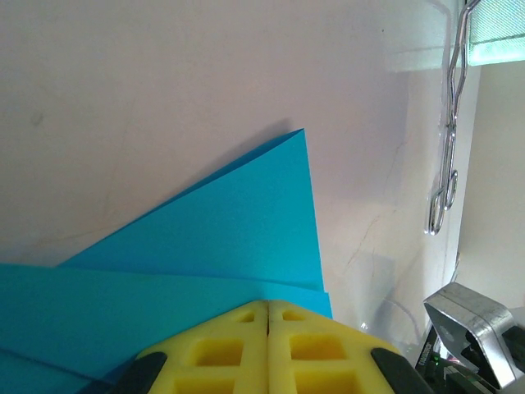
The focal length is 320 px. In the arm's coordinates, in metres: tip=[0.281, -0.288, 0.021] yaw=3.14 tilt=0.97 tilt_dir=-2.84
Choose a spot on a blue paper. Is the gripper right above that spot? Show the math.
Blue paper: pixel (243, 225)
Going straight down, the gripper lands at: (249, 309)
Error right in the image ~ -0.004 m
Error up in the image ~ 0.028 m
Image right, in the arm's axes = (cos(yaw), sin(yaw)) = (cos(3.14), sin(3.14)) = (-1.000, 0.002)
Image up, in the arm's axes = (-sin(yaw), cos(yaw)) = (-0.002, -1.000)
Move = error right * image right + error up * image up = -0.004 * (-1.000, 0.002) + 0.028 * (-0.002, -1.000) = (0.004, -0.028) m
Goal = tip + move = (0.281, -0.288) + (0.004, -0.028) = (0.285, -0.316) m
Length of the move = sqrt(0.004**2 + (-0.028)**2) = 0.028 m
Lined up (within 0.02 m)? 0.028 >= 0.02, so no
